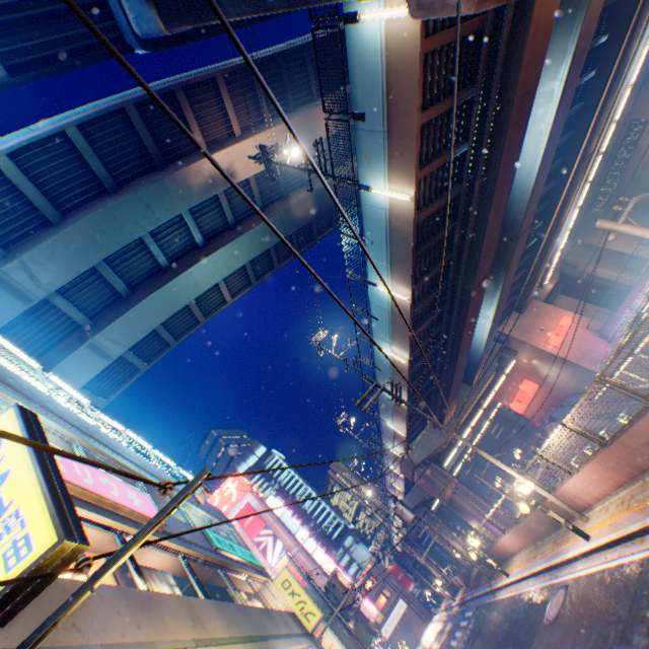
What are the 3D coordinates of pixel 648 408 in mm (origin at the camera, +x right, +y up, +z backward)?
(8183, -2113, -8195)

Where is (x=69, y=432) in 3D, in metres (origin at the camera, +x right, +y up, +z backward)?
(-6.52, -2.76, -8.30)

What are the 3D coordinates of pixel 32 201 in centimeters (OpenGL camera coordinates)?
(-1397, 591, -1555)

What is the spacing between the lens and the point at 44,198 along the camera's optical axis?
51.8 ft

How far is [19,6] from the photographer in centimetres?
1388

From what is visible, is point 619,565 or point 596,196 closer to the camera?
point 619,565

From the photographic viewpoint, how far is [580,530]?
10.7 metres

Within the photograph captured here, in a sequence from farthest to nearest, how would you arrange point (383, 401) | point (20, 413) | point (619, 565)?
1. point (383, 401)
2. point (619, 565)
3. point (20, 413)

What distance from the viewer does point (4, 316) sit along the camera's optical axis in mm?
15555

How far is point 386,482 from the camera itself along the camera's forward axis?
39531 mm

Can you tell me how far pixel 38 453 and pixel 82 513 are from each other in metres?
2.95

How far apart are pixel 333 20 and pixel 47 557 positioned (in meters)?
13.5

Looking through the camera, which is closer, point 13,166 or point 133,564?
point 133,564

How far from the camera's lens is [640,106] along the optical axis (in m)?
34.7

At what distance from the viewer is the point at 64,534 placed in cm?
331

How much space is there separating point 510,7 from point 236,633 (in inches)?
701

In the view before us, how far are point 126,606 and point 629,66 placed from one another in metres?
10.8

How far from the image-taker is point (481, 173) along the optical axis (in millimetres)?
12641

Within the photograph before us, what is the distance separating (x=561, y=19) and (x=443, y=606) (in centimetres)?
5842

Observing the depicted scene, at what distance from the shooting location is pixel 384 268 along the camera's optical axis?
49.6 feet

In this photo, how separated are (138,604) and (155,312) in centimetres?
1841

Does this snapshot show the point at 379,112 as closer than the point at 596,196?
Yes

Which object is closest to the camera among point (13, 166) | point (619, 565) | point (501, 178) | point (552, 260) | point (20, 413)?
point (20, 413)
